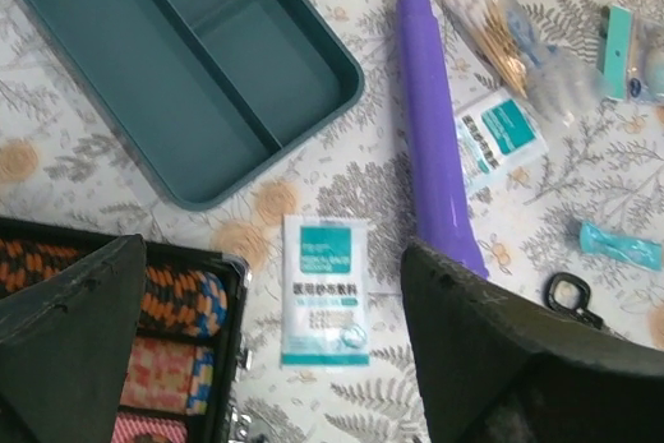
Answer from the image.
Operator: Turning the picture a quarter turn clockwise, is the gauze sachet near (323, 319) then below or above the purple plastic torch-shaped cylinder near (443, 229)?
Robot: above
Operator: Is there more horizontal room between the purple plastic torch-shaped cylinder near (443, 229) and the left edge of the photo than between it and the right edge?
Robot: yes
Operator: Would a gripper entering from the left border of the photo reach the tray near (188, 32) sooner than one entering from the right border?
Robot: yes
